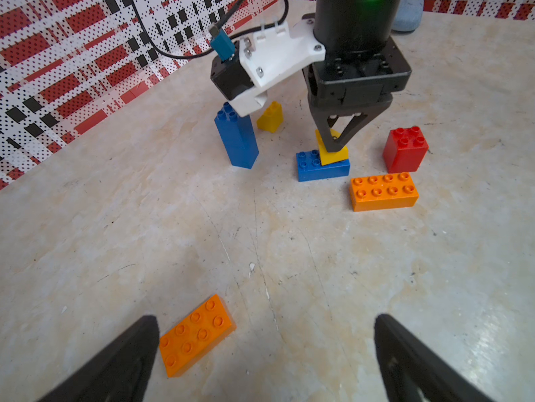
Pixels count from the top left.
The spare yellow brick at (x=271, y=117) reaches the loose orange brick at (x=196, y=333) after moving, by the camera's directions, 7.2 cm left, 22.6 cm down and 13.8 cm back.
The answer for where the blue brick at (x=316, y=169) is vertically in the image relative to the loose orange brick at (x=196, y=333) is up.
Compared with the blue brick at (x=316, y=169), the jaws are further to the left in the image.
